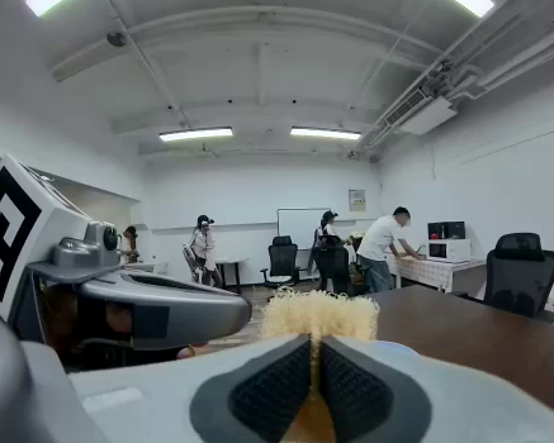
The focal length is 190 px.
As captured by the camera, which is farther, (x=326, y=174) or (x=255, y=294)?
(x=326, y=174)

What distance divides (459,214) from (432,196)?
2.381ft

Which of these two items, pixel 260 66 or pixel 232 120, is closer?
pixel 260 66

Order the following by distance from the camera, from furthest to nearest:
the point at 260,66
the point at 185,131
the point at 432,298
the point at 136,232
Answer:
the point at 136,232, the point at 185,131, the point at 260,66, the point at 432,298

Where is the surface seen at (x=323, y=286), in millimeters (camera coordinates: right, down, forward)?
(562, 801, 2197)

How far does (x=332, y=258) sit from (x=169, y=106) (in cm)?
403.5

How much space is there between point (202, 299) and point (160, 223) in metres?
4.995

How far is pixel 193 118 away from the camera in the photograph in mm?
3747

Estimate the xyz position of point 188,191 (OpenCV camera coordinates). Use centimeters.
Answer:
(-211.1, -71.8, 447.1)

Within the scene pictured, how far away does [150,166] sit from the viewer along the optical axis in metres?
4.470

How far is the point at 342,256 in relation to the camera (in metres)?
1.961

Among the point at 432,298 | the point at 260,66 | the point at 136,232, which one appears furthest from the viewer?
the point at 136,232

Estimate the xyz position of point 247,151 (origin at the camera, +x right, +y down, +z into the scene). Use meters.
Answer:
(-0.745, -1.740, 4.696)

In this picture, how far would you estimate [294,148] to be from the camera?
15.434 feet

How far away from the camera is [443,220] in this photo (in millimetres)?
2736

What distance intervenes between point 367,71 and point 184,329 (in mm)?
3655

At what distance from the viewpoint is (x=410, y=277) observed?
2176 millimetres

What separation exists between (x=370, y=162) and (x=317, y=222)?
2.532 m

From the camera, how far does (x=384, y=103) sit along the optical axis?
10.211 feet

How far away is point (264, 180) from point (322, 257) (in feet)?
9.728

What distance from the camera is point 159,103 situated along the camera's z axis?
3183 mm

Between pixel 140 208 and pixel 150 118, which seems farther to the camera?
pixel 140 208

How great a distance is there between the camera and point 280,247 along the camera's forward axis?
348.8cm
